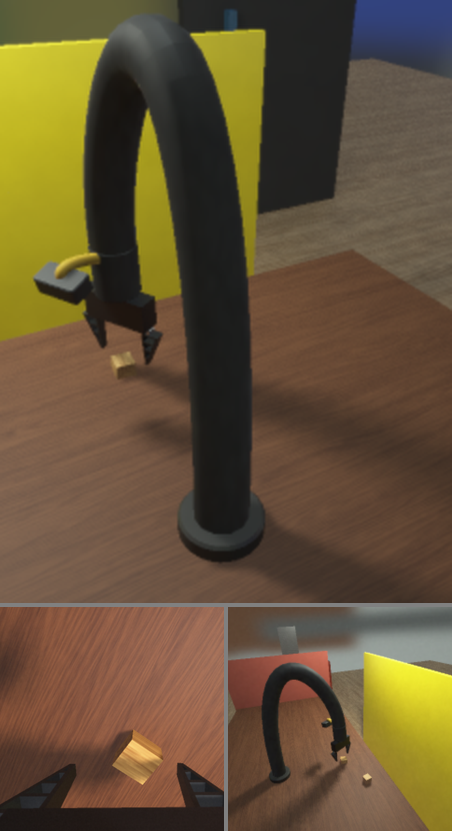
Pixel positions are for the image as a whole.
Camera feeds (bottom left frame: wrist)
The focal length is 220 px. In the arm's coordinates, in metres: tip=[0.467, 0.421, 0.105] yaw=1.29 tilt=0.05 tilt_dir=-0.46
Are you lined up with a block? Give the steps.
Block: pixel (137, 757)
Where the gripper would land: (127, 760)
Offset right in the picture: about 0.008 m
Offset up in the picture: about 0.002 m
Picture right, in the arm's axes = (cos(yaw), sin(yaw)) = (cos(1.29), sin(1.29)) = (0.277, 0.961)
Picture up, in the arm's axes = (-sin(yaw), cos(yaw)) = (-0.961, 0.277)
Move = offset right * picture right + offset up * picture up = 0.008 * (0.277, 0.961) + 0.002 * (-0.961, 0.277) = (0.000, 0.008) m
Goal = tip + move = (0.467, 0.421) + (0.000, 0.008) = (0.467, 0.429) m
Distance to move = sqrt(0.000^2 + 0.008^2) = 0.008 m
Lined up (within 0.02 m)? 0.008 < 0.02, so yes
